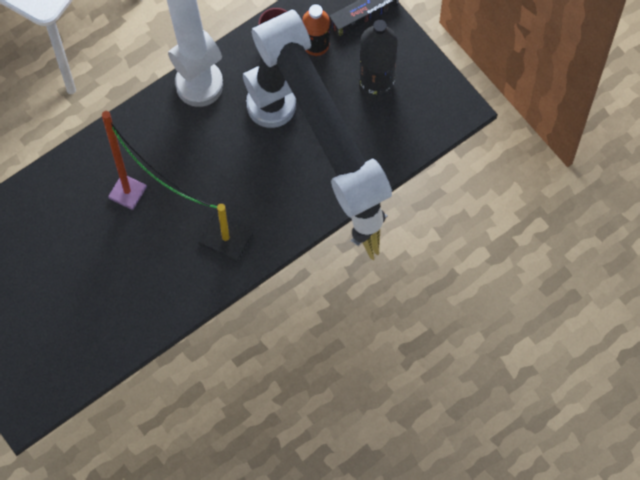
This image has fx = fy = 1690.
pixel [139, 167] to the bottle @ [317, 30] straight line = 55 centimeters.
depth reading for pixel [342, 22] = 427 centimeters.
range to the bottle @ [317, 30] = 416 centimeters.
